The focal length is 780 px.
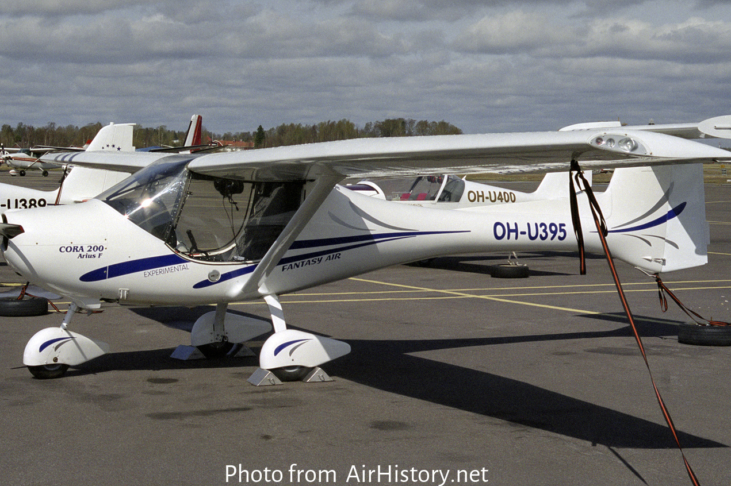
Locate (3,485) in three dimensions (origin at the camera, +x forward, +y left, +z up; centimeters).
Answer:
(492, 229, -154)

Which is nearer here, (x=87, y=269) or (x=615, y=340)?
(x=87, y=269)

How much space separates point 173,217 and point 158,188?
0.32 metres

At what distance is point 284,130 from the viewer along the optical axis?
189 feet

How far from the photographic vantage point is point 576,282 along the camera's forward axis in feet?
50.6

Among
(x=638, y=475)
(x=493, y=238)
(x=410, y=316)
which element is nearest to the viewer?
(x=638, y=475)

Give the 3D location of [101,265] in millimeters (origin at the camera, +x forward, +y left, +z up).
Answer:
(7472, 2530, -218)

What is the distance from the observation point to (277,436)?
6.01 meters

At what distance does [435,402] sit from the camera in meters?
7.03

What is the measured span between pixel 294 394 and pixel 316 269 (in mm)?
1589

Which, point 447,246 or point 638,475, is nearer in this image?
point 638,475

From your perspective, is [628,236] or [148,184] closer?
[148,184]

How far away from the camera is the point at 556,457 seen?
557 cm

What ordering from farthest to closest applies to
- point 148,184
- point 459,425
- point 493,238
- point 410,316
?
point 410,316 > point 493,238 > point 148,184 > point 459,425

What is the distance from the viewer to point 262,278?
8.00 metres

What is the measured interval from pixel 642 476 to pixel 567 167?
3185 mm

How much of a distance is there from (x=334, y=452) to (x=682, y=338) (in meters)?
5.71

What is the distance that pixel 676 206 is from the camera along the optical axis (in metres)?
9.51

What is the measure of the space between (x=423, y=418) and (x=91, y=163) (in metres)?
6.73

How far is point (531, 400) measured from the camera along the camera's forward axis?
23.3 feet

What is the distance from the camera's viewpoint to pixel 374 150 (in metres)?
6.36

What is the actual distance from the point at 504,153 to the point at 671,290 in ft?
30.7

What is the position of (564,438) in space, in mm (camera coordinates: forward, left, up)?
(6018, -1526, -1498)
